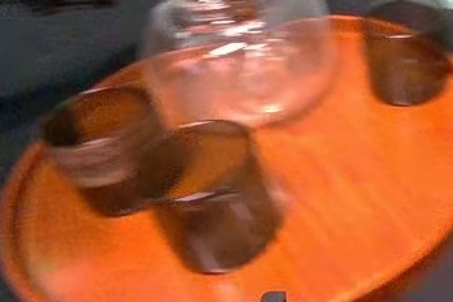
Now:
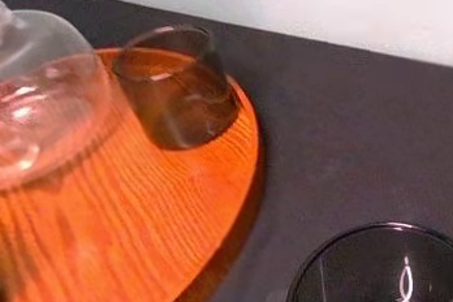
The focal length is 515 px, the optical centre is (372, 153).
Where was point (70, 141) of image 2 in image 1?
[309, 90]
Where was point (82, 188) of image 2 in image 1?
[320, 132]
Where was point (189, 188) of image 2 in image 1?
[422, 140]
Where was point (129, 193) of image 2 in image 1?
[365, 140]
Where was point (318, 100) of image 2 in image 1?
out of view
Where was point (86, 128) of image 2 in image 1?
[320, 80]
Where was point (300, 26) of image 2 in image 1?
out of view
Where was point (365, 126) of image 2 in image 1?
out of view
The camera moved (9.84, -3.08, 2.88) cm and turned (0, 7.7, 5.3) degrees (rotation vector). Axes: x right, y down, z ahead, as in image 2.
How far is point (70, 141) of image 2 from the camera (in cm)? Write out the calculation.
Match in image 1: (309, 90)
Lens distortion: small
Without the rotation = (309, 90) rotated by (0, -7.7, -5.3) degrees = (231, 98)
Shift in x = 231 - 70 = 161 px
Pixels from centre = 231 - 372 = -141 px
Depth = (focal length * move right - pixels from centre * move ahead) / shift = (515 * 9.84 - (-141) * 2.88) / 161 = (5067.6 - (-406.08)) / 161 = 5473.68 / 161 = 34.0 cm
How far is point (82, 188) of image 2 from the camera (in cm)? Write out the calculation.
Match in image 1: (320, 132)
Lens distortion: small
Without the rotation = (320, 132) rotated by (0, -7.7, -5.3) degrees = (247, 140)
Shift in x = 247 - 82 = 165 px
Pixels from centre = 247 - 372 = -125 px
Depth = (focal length * move right - pixels from centre * move ahead) / shift = (515 * 9.84 - (-125) * 2.88) / 165 = (5067.6 - (-360)) / 165 = 5427.6 / 165 = 32.9 cm
